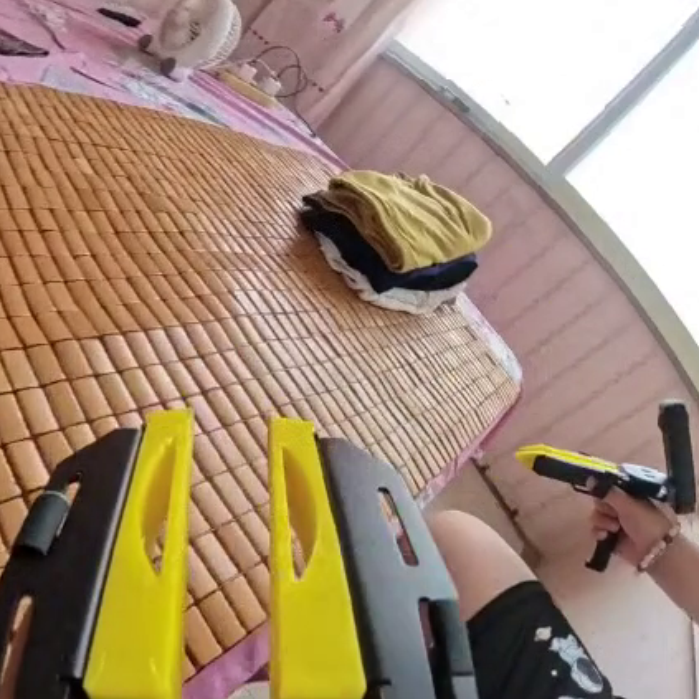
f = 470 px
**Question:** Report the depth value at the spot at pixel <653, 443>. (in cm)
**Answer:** It's roughly 161.6 cm from the lens.

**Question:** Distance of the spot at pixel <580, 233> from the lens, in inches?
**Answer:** Close to 66.6 in.

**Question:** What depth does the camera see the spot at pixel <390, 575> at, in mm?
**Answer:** Maybe 79 mm.

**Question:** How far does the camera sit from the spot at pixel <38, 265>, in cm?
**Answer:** Roughly 36.7 cm.

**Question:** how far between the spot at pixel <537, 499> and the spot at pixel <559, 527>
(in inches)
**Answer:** Roughly 6.7 in in a straight line.

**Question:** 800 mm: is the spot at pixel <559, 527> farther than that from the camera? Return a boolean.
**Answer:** True

